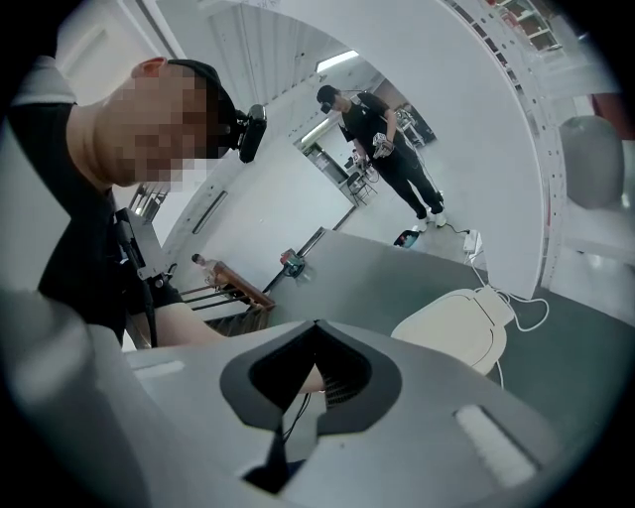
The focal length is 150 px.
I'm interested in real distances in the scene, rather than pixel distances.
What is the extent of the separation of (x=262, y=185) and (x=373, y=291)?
133.36 inches

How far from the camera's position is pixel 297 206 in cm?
358.5

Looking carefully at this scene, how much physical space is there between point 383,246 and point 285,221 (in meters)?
2.66

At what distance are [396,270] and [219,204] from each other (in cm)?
350.1

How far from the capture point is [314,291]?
1.95 meters

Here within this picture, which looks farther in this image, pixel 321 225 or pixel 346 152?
pixel 346 152

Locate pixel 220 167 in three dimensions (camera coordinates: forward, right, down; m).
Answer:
(2.196, -1.729, -1.454)

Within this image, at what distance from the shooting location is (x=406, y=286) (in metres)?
0.91

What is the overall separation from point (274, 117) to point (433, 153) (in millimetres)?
3532

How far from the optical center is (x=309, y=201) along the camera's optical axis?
363.6 centimetres

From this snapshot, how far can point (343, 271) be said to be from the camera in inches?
67.00

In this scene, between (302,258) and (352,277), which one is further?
(302,258)

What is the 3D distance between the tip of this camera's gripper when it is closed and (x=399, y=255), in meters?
1.26

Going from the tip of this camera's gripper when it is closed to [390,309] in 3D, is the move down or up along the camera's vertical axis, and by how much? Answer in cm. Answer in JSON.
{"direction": "down", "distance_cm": 33.9}

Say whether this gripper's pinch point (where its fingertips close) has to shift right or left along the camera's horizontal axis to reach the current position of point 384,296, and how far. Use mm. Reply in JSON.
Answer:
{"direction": "right", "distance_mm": 486}

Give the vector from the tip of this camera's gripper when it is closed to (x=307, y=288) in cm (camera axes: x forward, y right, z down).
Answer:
(207.7, -15.8, 53.2)

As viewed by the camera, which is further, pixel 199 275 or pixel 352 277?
pixel 199 275

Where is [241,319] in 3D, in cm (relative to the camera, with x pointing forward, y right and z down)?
(225.9, -130.6, 121.4)

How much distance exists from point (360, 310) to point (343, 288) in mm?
393

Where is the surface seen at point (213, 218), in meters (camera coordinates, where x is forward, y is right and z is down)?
(3.129, -2.492, -0.722)

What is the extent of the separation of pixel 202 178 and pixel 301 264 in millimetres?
2449

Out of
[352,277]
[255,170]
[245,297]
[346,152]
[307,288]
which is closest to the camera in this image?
[352,277]

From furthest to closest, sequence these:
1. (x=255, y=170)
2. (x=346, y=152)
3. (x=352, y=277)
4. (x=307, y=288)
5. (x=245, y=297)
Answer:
(x=346, y=152) → (x=255, y=170) → (x=245, y=297) → (x=307, y=288) → (x=352, y=277)

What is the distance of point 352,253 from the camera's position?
181.3 centimetres

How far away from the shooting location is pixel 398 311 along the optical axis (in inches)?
32.45

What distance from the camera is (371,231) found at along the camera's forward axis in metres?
2.54

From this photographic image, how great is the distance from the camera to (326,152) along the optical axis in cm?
543.4
